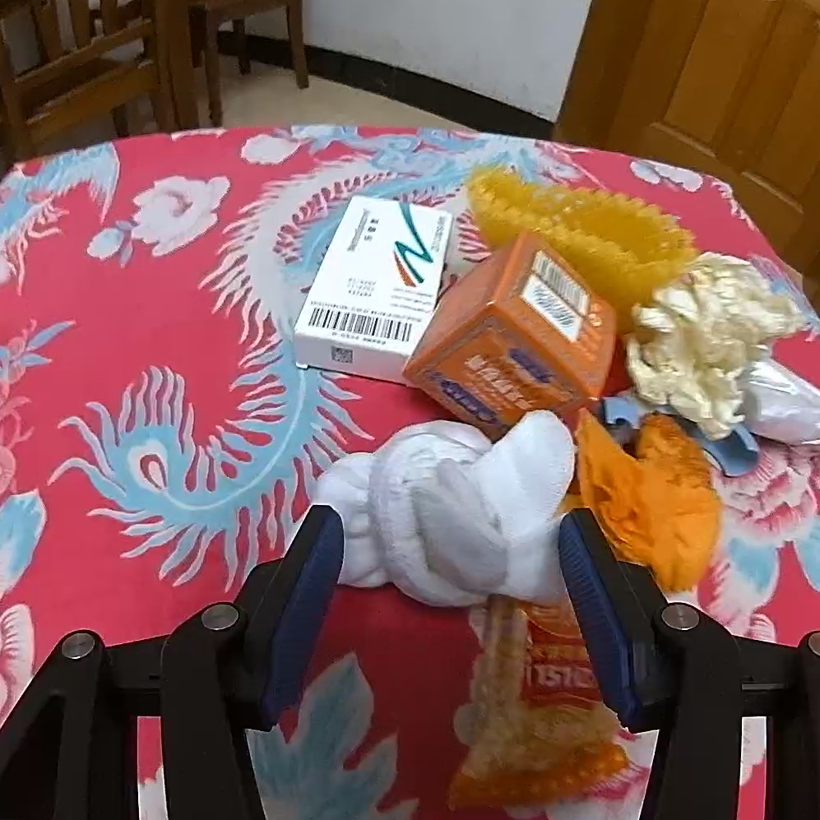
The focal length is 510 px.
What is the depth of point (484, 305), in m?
0.14
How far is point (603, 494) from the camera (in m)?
0.14
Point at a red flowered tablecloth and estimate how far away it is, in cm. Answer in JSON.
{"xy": [122, 351], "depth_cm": 18.0}
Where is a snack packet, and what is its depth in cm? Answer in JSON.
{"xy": [540, 721], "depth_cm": 11.1}
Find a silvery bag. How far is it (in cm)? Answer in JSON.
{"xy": [803, 409], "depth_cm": 17.9}
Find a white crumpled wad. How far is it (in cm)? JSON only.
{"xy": [459, 507], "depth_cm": 11.9}
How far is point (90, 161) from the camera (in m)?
0.26
